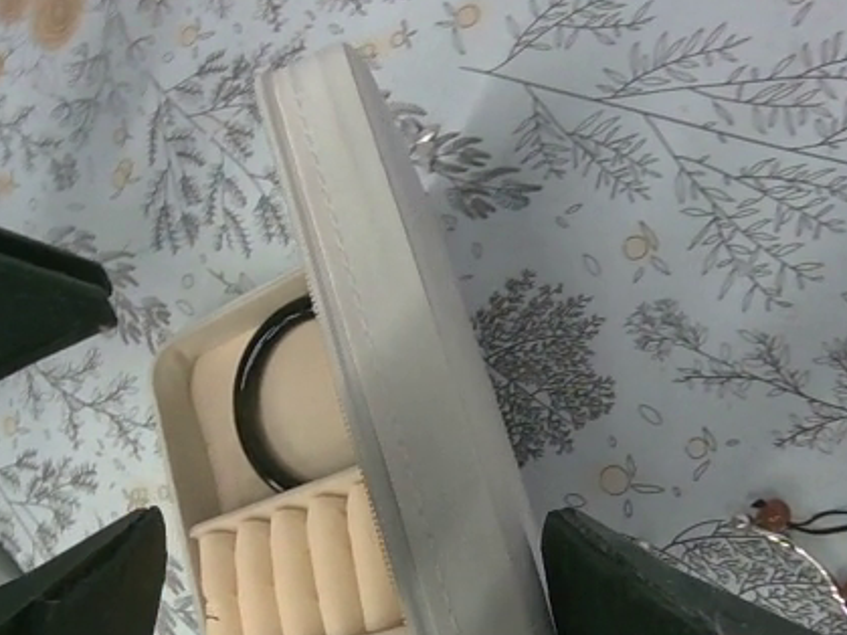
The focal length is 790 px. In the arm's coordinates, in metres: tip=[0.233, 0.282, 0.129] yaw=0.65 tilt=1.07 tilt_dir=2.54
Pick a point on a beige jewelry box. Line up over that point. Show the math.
Beige jewelry box: pixel (403, 551)
Going straight down, the gripper lands at: (551, 517)
Offset right in the image ≈ 0.018 m (as if seen from straight overhead; perspective puts the point's pixel left of the landing spot)
Offset up in the image ≈ -0.004 m
Image right, in the arm's axes = (cos(yaw), sin(yaw)) = (cos(0.65), sin(0.65)) = (0.796, 0.605)
Image up, in the arm's axes = (-sin(yaw), cos(yaw)) = (-0.605, 0.796)
Move = offset right × image right + offset up × image up = 0.018 × (0.796, 0.605) + (-0.004) × (-0.605, 0.796) = (0.017, 0.008) m
Goal = tip + move = (0.233, 0.282) + (0.017, 0.008) = (0.250, 0.290) m
Length of the move = √(0.017² + 0.008²) = 0.019 m
Lined up already (within 0.02 m)? 0.019 < 0.02, so yes
